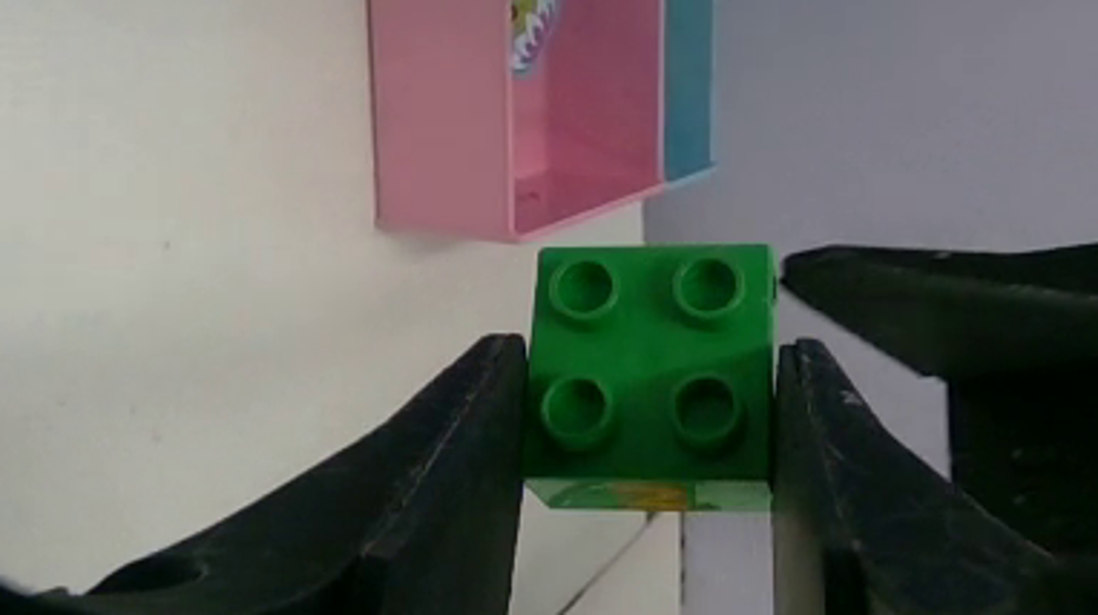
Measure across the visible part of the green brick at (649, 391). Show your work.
True size ~ 3.4 cm
Opposite edges: (649, 248), (649, 510)
Apparent size = 510 - 248 = 262 px
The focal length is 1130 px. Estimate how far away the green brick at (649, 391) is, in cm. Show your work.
Depth = focal length * true size / apparent size = 1130 * 3.4 / 262 = 14.7 cm
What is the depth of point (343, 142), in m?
0.47
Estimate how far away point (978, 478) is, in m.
0.24
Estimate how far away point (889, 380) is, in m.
0.77
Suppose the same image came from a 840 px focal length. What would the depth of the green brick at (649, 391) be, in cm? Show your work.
Depth = focal length * true size / apparent size = 840 * 3.4 / 262 = 10.9 cm
